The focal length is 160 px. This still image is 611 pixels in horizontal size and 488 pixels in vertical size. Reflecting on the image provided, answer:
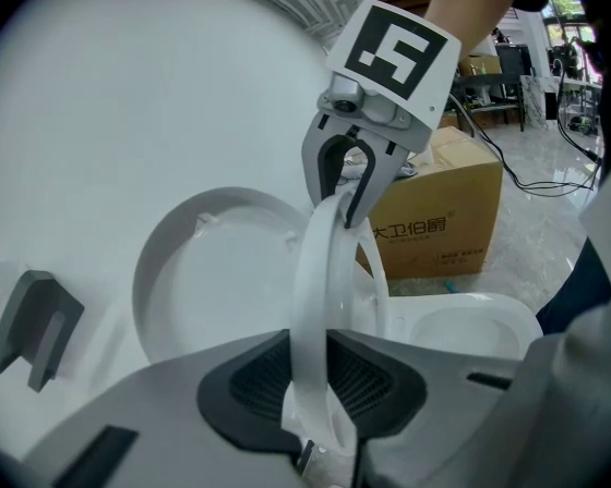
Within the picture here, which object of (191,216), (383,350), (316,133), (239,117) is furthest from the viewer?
(239,117)

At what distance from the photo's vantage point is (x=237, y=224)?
0.248 m

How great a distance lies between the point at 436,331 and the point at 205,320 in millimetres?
641

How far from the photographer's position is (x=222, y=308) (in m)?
0.188

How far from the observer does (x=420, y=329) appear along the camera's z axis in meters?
0.392

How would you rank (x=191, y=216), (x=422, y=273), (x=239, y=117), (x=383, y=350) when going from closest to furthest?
(x=383, y=350), (x=191, y=216), (x=239, y=117), (x=422, y=273)

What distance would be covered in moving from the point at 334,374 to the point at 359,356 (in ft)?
0.110

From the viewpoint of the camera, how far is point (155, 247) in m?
0.144

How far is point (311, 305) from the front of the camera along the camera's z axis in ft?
0.304

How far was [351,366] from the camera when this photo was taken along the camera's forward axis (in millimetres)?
65

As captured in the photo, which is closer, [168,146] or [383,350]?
[383,350]

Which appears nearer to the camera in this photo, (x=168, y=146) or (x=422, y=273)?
(x=168, y=146)

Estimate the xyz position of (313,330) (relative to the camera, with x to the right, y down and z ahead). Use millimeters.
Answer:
(5, 50, 88)

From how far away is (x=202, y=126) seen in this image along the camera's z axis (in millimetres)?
371

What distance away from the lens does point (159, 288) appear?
14.3cm

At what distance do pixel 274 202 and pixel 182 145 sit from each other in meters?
0.308

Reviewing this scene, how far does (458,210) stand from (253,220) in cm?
71.9

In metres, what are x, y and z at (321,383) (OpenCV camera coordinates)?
(0.009, 0.085, 0.080)

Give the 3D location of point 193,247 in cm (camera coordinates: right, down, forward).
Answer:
(-14.3, 0.3, 18.7)

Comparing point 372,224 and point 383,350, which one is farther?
point 372,224

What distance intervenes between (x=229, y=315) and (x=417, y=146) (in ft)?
0.890

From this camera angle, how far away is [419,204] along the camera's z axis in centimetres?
54.7

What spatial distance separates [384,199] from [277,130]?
1.761 feet
